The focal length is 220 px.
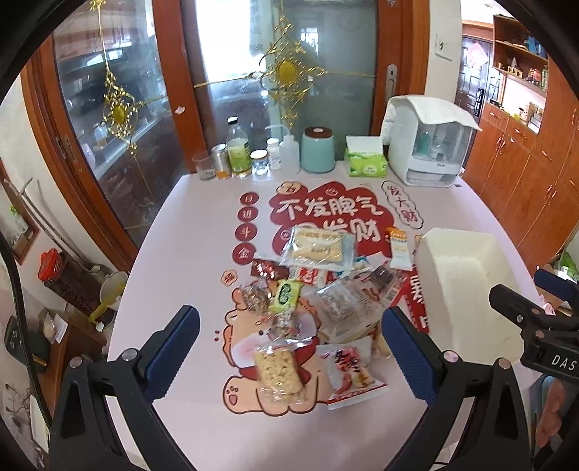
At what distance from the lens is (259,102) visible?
0.605m

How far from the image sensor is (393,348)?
9.1cm

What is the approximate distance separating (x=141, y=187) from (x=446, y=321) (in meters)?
1.158

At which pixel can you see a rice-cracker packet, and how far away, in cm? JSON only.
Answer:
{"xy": [278, 373], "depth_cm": 29.5}

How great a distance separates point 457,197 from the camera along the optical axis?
0.601m

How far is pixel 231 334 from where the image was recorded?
0.367m

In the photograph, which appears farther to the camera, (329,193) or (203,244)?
(329,193)

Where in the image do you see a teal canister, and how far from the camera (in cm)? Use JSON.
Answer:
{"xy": [318, 150], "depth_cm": 62.8}

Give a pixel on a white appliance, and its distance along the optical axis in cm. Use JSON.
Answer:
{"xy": [427, 148], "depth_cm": 53.2}

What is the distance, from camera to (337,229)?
20.59 inches

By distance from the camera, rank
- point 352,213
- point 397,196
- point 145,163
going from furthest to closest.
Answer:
point 145,163 > point 397,196 > point 352,213

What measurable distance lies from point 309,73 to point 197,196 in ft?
1.734

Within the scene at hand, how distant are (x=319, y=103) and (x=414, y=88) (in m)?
0.348

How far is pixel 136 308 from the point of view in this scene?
0.400 metres

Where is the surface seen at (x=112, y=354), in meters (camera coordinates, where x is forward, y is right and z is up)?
(0.322, -0.375, -0.232)

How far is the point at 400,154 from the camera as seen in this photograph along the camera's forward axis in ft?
1.965

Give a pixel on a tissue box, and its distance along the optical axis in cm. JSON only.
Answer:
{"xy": [365, 163], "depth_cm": 63.5}

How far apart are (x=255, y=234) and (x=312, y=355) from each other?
30.4 centimetres

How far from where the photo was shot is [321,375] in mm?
313

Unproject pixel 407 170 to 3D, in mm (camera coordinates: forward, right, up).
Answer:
(594, 372, 232)
